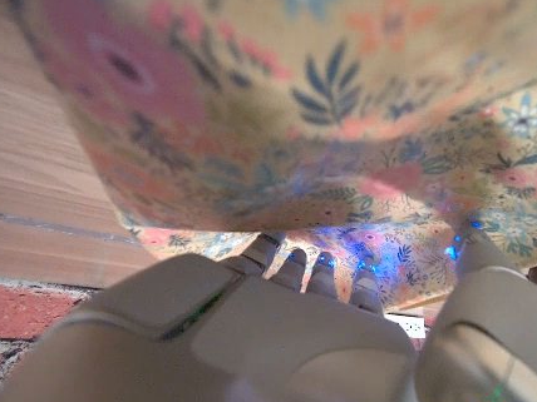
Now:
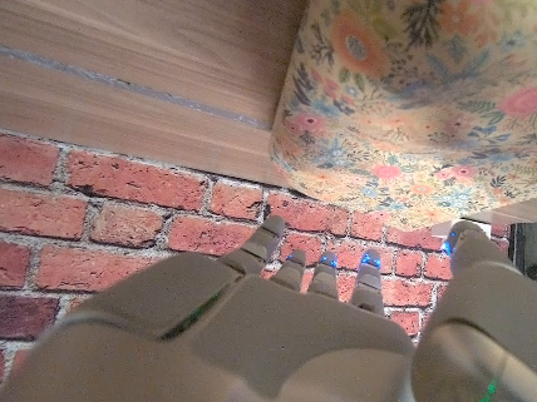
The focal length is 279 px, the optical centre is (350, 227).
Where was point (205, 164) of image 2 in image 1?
[83, 280]
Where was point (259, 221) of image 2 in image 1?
hidden
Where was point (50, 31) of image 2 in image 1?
out of view
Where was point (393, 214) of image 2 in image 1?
hidden
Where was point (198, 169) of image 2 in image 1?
[74, 285]
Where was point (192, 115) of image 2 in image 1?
[43, 234]
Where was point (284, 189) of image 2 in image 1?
hidden
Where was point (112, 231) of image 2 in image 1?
out of view
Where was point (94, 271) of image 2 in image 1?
out of view
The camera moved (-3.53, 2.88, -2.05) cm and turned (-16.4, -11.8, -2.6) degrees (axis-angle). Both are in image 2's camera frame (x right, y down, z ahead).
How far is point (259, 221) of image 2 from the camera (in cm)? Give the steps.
Match in image 1: hidden, so can't triangulate
Depth by eye ≈ 53.5 cm
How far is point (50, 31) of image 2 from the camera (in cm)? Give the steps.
Match in image 1: out of view, so can't triangulate
Depth by eye ≈ 17.8 cm
